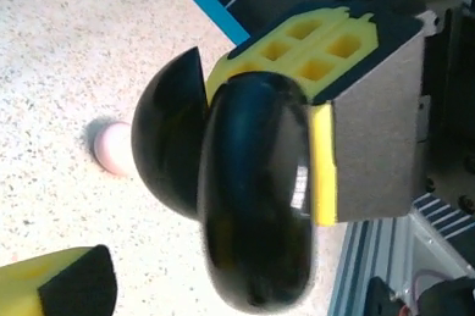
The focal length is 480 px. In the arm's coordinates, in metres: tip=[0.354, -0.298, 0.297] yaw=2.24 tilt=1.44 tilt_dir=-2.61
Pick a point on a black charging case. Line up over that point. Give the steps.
Black charging case: pixel (257, 198)
Going straight down, the gripper lands at: (284, 288)
Gap right in the picture ~ -0.015 m
Gap up in the picture ~ 0.010 m
Picture right, in the arm's axes = (cos(yaw), sin(yaw)) = (cos(2.24), sin(2.24)) = (-0.620, 0.784)
Picture up, in the arm's axes = (-sin(yaw), cos(yaw)) = (-0.784, -0.620)
Move = gap right * picture right + gap up * picture up = -0.015 * (-0.620, 0.784) + 0.010 * (-0.784, -0.620) = (0.001, -0.018) m
Target = tip + move = (0.354, -0.298) + (0.001, -0.018) = (0.355, -0.316) m
Length of the move = sqrt(0.001**2 + (-0.018)**2) = 0.018 m
Lined up before moving (within 0.02 m)? 0.018 < 0.02, so yes
